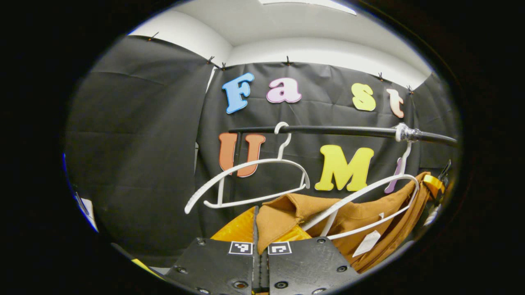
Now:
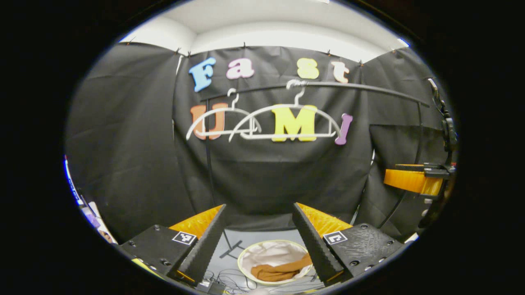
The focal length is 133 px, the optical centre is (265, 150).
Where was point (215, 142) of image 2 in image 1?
[244, 180]
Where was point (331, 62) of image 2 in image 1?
[386, 89]
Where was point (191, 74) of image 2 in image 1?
[225, 91]
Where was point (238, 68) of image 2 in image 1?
[281, 89]
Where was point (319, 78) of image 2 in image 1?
[376, 110]
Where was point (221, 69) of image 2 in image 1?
[260, 88]
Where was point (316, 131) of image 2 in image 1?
[368, 180]
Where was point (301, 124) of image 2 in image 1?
[353, 171]
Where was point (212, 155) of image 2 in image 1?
[237, 191]
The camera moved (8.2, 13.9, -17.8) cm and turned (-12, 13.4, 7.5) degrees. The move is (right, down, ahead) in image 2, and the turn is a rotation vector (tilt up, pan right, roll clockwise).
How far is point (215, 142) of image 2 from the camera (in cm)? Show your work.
Match in image 1: (244, 180)
Lens distortion: too large to triangulate
Estimated depth ≈ 89.7 cm
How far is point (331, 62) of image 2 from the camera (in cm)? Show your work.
Match in image 1: (386, 89)
Lens distortion: too large to triangulate
Estimated depth ≈ 74.5 cm
